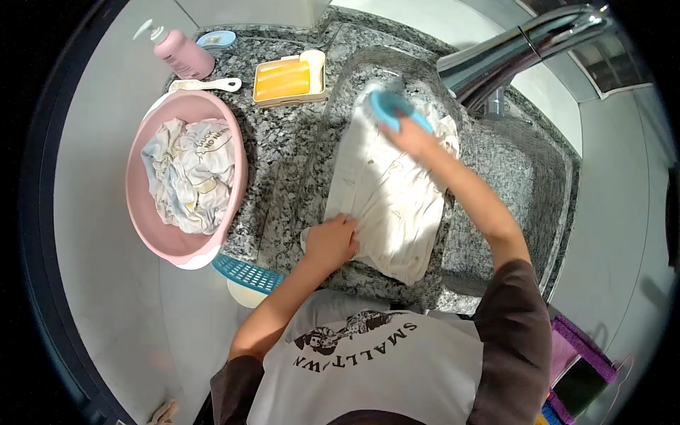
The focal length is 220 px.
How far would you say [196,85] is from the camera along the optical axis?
0.283 m

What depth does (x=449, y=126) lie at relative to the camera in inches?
16.98

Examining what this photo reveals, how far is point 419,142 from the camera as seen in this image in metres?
0.362

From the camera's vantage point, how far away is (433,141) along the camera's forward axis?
352mm

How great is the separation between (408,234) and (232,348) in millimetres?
380

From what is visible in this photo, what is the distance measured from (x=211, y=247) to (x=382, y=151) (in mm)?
365

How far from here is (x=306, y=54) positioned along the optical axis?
0.944 feet

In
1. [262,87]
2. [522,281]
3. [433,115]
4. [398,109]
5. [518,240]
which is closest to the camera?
[522,281]

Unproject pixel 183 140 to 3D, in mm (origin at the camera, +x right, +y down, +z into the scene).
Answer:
(-278, -129, 260)

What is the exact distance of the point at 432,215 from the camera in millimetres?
422

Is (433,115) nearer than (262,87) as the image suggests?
No

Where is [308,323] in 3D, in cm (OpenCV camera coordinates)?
(-9.1, 22.0, 41.2)

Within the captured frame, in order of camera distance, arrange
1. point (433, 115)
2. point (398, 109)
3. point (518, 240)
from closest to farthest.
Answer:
point (518, 240) → point (398, 109) → point (433, 115)

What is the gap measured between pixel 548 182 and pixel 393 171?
559 mm

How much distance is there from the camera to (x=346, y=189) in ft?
1.371

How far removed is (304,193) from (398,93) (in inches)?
12.55

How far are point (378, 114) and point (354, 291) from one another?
1.110 feet

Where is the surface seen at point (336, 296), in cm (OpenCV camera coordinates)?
(-3.2, 16.5, 44.2)

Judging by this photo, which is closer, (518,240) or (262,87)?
(518,240)

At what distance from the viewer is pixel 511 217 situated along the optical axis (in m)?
0.273

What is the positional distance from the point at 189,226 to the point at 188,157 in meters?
0.107

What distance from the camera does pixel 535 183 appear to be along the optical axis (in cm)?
55.4

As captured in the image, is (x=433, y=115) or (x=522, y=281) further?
(x=433, y=115)
